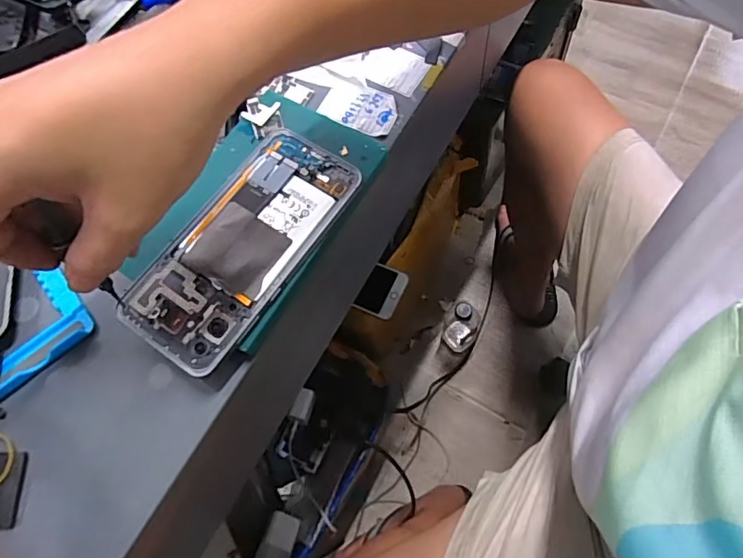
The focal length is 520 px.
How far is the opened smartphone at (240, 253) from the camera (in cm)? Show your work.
Opposite edges: (331, 152), (153, 348)
Actual span across the line of sight ~ 17.0 cm
Span in pixels = sqrt((331 - 153)**2 + (348 - 152)**2) = 265 px
Depth = focal length * actual span / span in pixels = 520 * 17.0 / 265 = 33.4 cm
